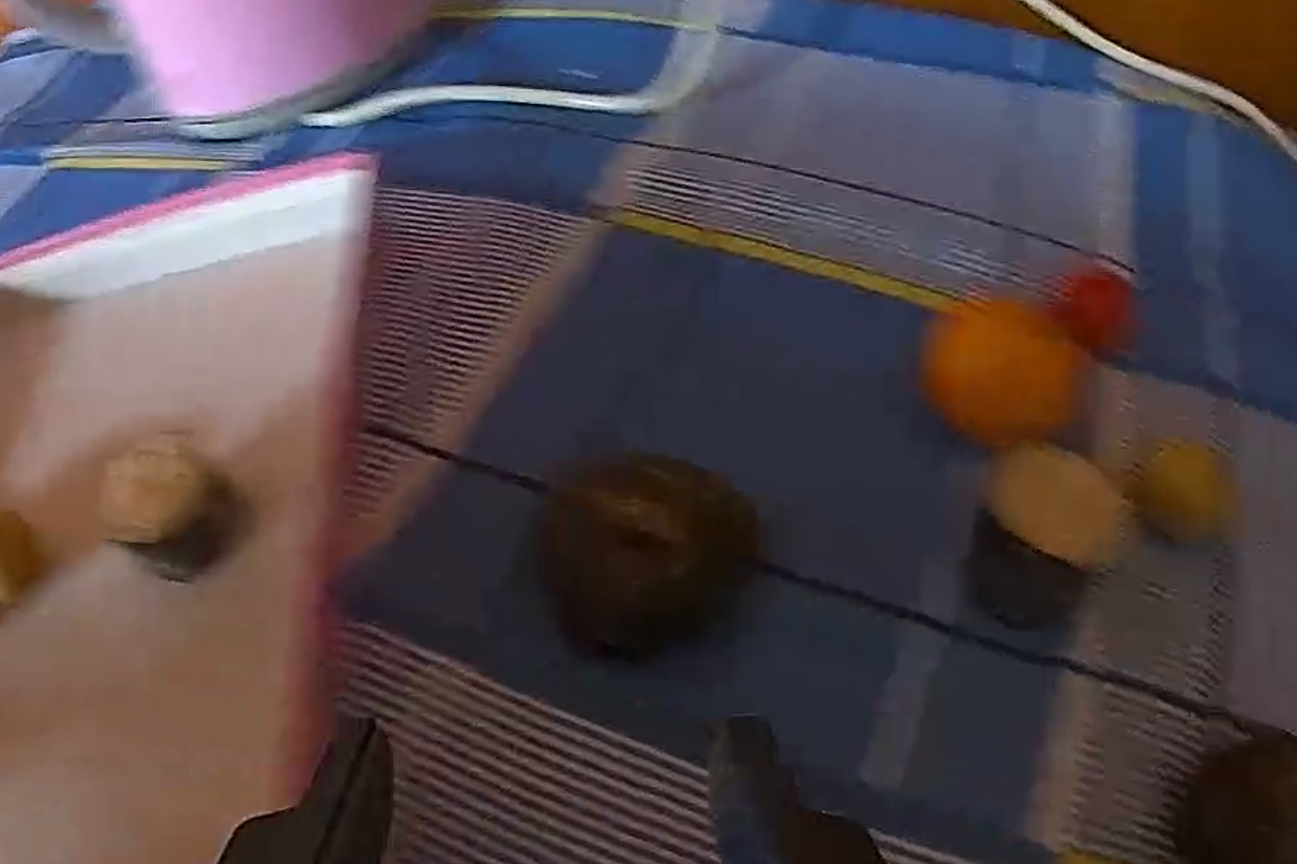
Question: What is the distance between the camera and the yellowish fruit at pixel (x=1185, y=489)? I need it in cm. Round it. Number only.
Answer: 18

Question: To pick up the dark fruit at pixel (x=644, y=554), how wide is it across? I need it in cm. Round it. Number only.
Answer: 5

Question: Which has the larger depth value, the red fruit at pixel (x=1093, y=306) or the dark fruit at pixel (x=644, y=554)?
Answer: red fruit

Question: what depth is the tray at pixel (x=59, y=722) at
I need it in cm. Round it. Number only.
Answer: 19

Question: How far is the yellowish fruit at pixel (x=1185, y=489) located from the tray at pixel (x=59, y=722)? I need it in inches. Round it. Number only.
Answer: 11

